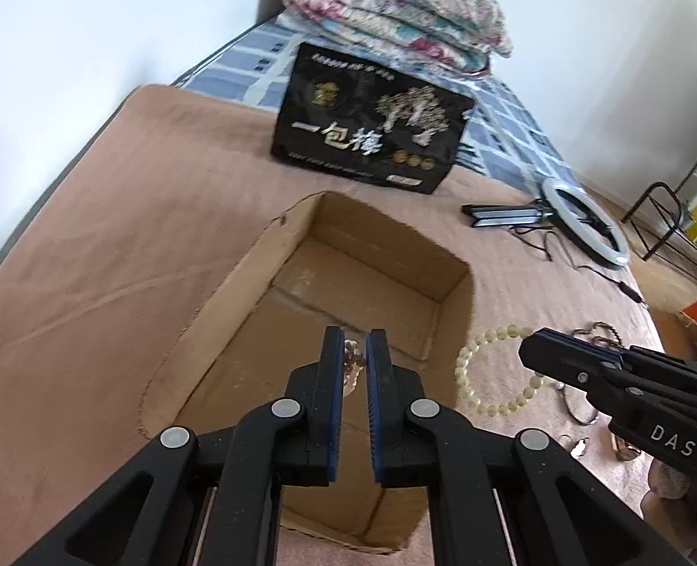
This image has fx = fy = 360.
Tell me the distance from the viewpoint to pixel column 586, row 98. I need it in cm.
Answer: In camera coordinates, pixel column 586, row 98 has a depth of 133.6 centimeters.
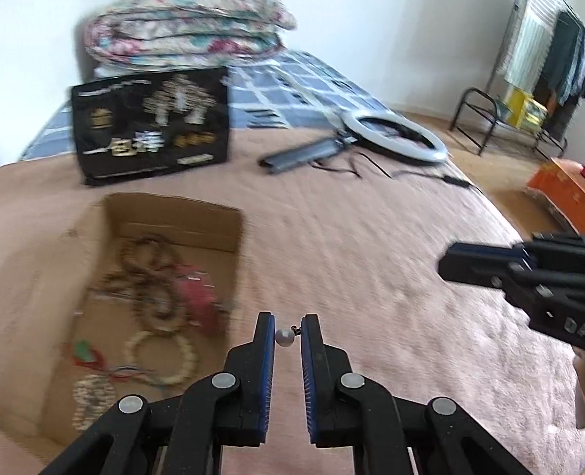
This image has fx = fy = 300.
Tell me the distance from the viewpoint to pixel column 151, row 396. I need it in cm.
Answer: In camera coordinates, pixel column 151, row 396 has a depth of 19.7 centimeters.
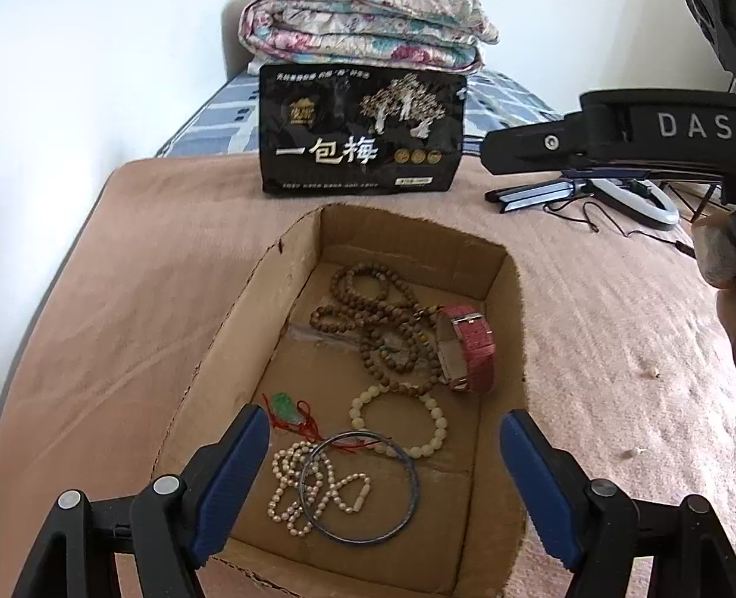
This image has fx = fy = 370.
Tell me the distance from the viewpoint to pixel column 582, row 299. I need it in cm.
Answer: In camera coordinates, pixel column 582, row 299 has a depth of 33.4 centimeters.
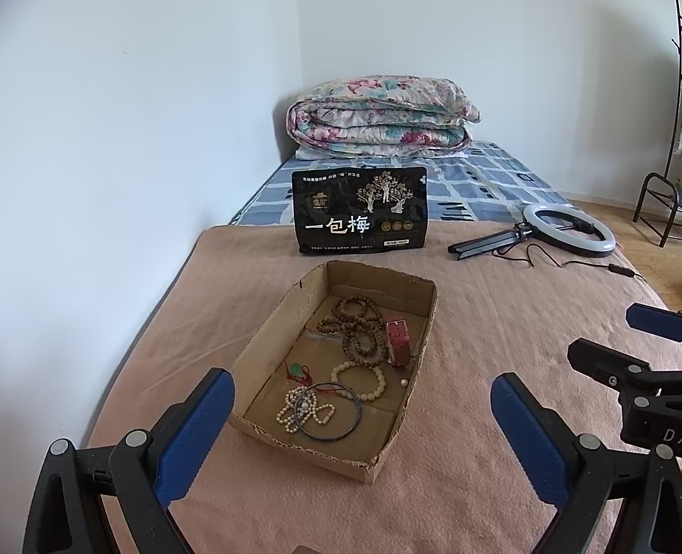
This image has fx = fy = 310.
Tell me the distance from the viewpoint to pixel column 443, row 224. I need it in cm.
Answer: In camera coordinates, pixel column 443, row 224 has a depth of 64.1 centimeters.
